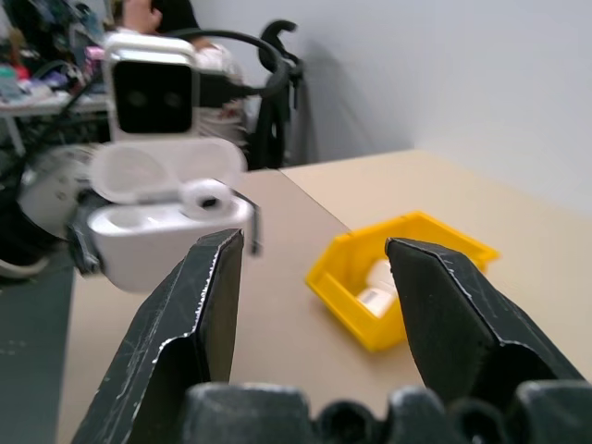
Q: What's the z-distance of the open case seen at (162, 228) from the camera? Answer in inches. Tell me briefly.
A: The distance from the camera to the open case seen at (162, 228) is 5.2in.
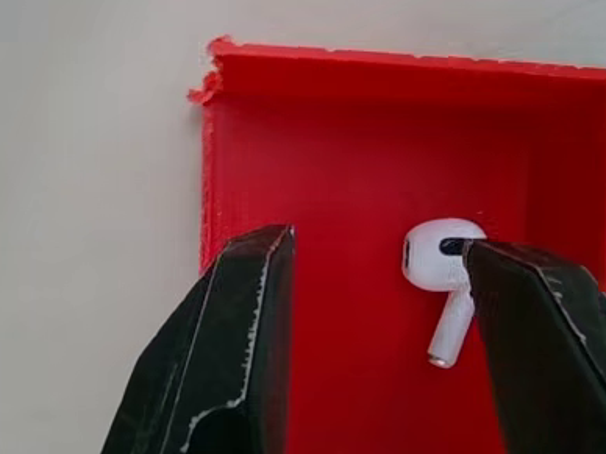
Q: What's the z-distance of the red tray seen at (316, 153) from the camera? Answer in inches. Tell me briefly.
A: The distance from the camera to the red tray seen at (316, 153) is 5.1in.
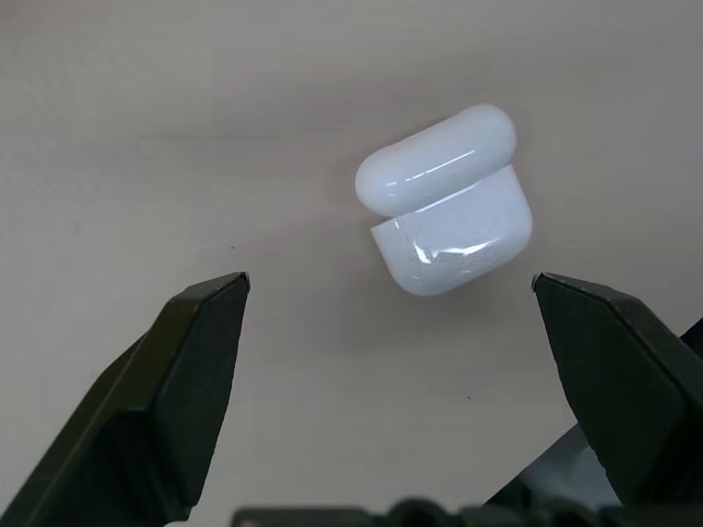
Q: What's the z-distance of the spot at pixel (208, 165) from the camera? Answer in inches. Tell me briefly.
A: The distance from the camera to the spot at pixel (208, 165) is 5.5in.
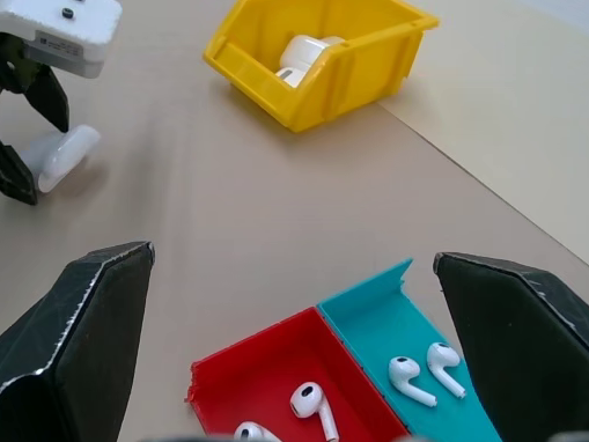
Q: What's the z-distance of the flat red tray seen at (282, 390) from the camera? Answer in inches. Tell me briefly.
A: The distance from the camera to the flat red tray seen at (282, 390) is 9.3in.
